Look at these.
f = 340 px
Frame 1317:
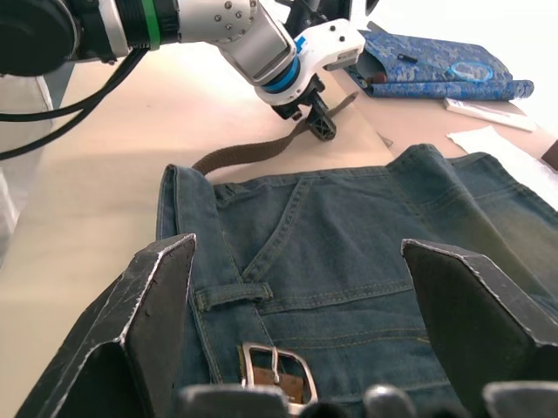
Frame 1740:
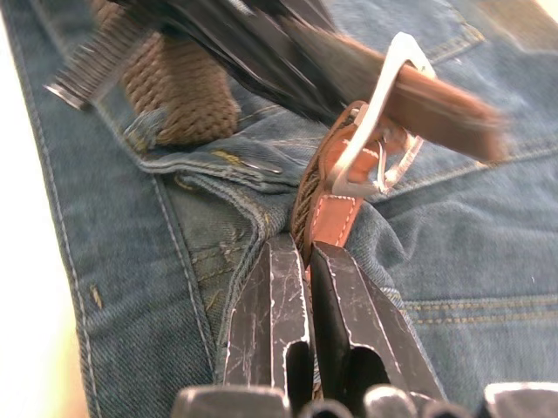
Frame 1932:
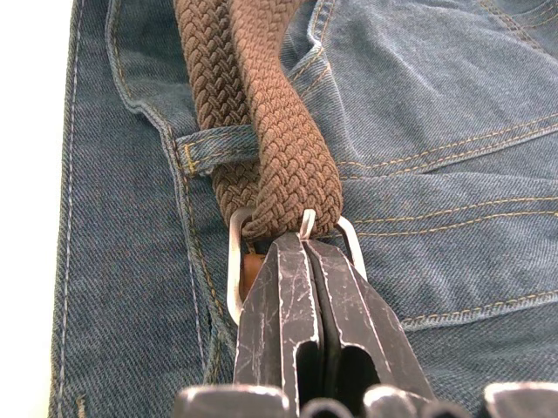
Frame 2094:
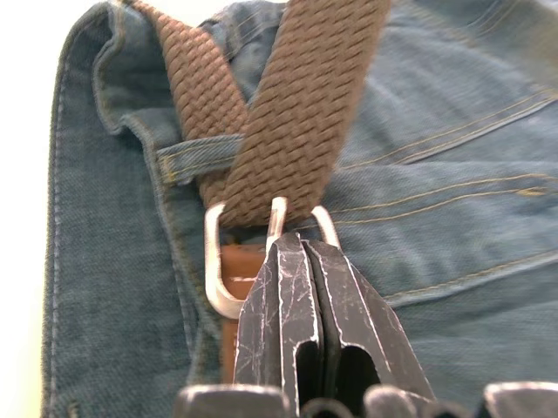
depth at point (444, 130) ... 17.6 cm
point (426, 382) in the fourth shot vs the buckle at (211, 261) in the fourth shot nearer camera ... Point (426, 382) in the fourth shot
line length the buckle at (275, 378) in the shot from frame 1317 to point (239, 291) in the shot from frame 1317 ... 6.1 cm
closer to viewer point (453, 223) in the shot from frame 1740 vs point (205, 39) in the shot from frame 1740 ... Point (205, 39) in the shot from frame 1740
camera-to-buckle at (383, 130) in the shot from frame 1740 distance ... 9.3 cm
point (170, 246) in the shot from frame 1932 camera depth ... 11.1 cm
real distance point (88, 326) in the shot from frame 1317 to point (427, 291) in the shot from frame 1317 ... 8.0 cm
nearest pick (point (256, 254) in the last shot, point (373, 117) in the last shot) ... Point (256, 254) in the last shot
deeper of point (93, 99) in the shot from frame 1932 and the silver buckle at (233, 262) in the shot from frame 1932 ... Point (93, 99) in the shot from frame 1932
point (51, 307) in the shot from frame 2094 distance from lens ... 10.1 cm
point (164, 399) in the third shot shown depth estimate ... 9.0 cm
